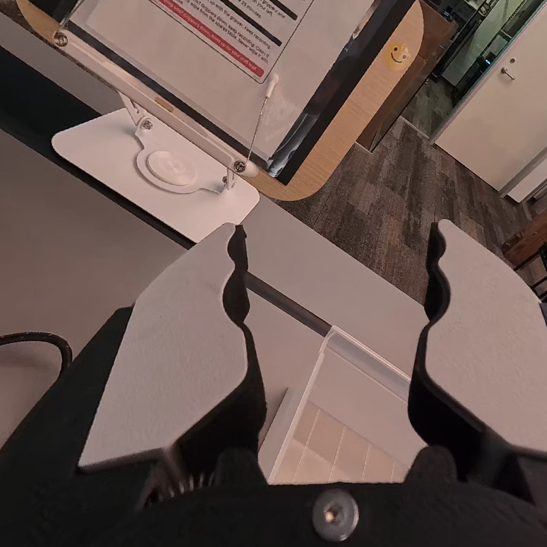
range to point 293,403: 33.3 centimetres.
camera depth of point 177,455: 6.8 centimetres.
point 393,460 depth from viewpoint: 42.5 centimetres.
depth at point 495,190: 373.1 centimetres.
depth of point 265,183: 39.8 centimetres.
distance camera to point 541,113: 314.1 centimetres.
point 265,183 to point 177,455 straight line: 35.2 centimetres.
